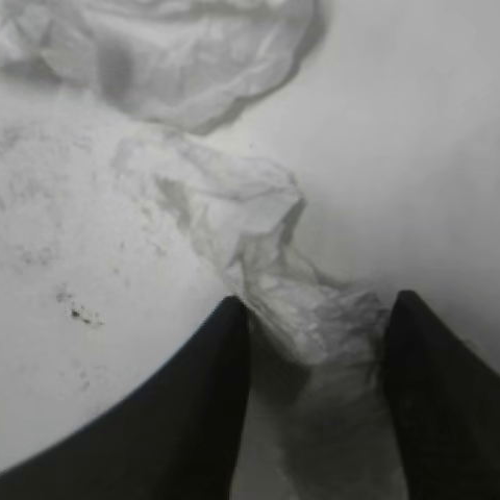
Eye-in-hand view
How far vertically does the waste paper near (x=302, y=313) sit from the gripper's forward line, in the gripper's own frame? I'd say 0.8 centimetres up.
State the lateral offset of the waste paper near (x=302, y=313) with respect to the gripper tips. Probably 0.4 centimetres to the left.
